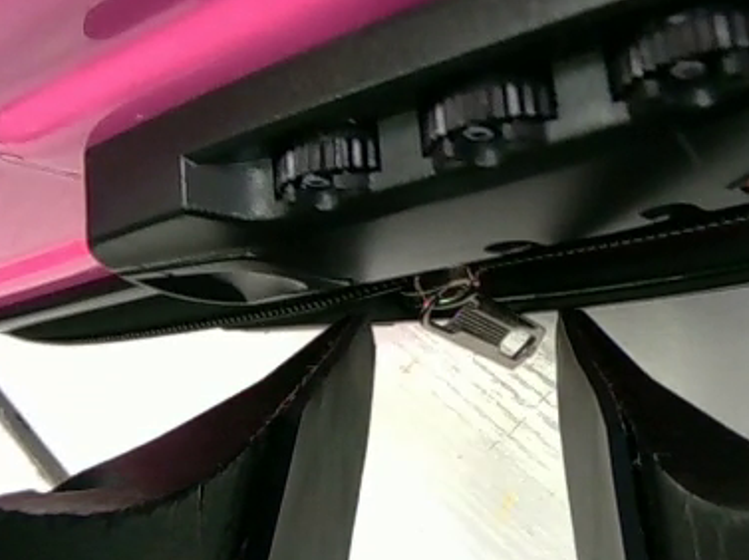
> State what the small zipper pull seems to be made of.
Metal
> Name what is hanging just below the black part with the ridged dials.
A metal zipper pull
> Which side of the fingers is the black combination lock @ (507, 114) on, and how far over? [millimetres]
right by 7
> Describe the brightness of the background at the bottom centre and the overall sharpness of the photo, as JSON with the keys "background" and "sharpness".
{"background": "very bright", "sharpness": "slightly soft"}
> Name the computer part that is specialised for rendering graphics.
The GPU
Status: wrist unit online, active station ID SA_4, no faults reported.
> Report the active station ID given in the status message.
The active station ID is SA_4.
